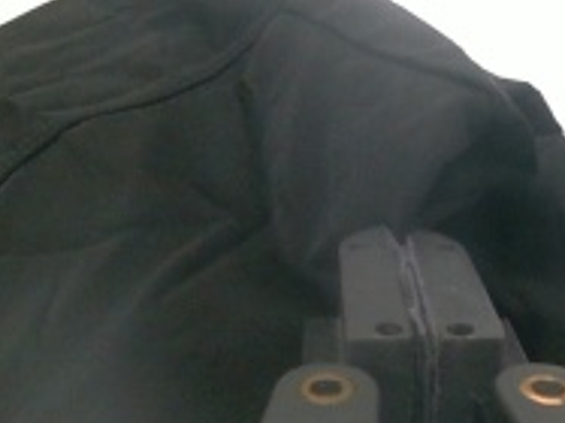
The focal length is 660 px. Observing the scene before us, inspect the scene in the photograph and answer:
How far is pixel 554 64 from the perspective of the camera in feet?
0.650

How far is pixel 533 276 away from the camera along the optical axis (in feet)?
0.448

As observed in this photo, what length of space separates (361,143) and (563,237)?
0.049 meters

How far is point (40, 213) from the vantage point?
18.8 centimetres

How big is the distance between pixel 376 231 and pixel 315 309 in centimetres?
3.5

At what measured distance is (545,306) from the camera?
0.131 meters

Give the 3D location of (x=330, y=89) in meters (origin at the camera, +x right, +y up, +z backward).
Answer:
(0.013, 0.031, -0.170)

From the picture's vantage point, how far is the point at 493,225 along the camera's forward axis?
14.4cm

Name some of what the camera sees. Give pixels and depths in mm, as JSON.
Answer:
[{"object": "cloth", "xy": [74, 255], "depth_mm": 177}]

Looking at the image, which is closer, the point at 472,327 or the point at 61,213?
the point at 472,327

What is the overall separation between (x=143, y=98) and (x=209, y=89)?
2.1 centimetres

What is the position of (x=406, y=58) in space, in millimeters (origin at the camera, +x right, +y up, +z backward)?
(30, 37, -160)

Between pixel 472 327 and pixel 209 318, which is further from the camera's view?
pixel 209 318

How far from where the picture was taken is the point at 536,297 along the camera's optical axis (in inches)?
5.23

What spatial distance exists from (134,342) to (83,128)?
0.079 m

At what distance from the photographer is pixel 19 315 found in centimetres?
16.8

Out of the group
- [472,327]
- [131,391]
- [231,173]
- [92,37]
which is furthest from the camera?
[92,37]

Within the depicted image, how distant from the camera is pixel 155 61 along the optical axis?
8.65 inches
